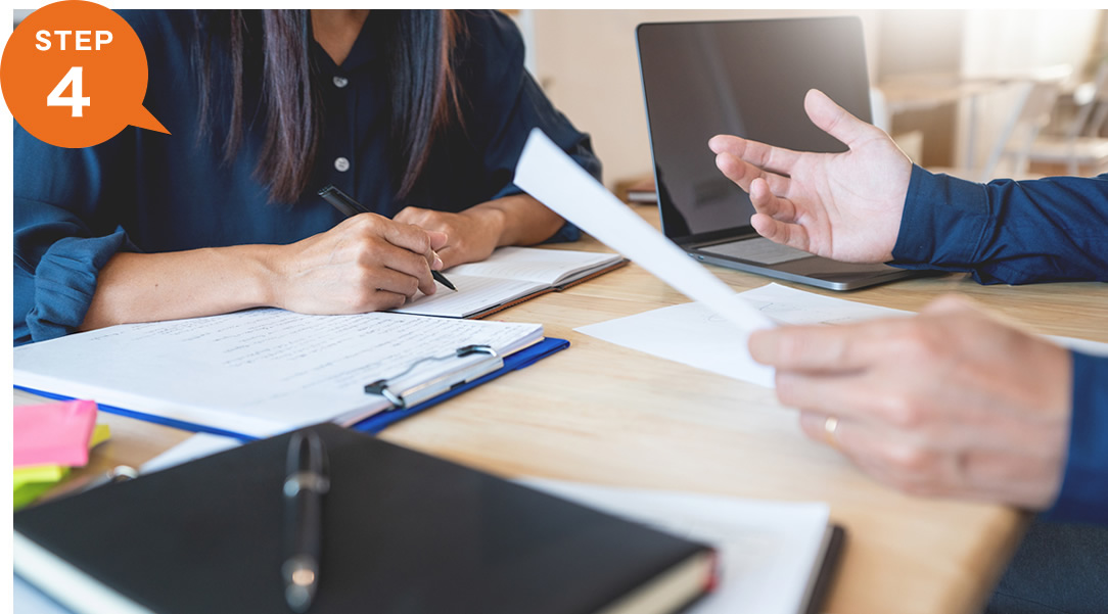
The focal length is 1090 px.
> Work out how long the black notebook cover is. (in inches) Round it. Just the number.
10
